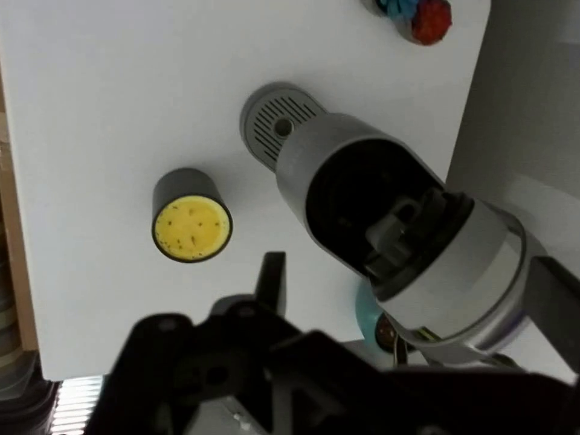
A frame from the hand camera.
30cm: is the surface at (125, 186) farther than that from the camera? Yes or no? Yes.
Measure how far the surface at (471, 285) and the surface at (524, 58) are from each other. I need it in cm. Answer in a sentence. I get 74.1cm.
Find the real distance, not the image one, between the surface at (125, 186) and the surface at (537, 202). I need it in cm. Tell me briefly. 71.3cm
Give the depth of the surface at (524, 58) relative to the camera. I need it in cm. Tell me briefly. Close to 81.5cm.
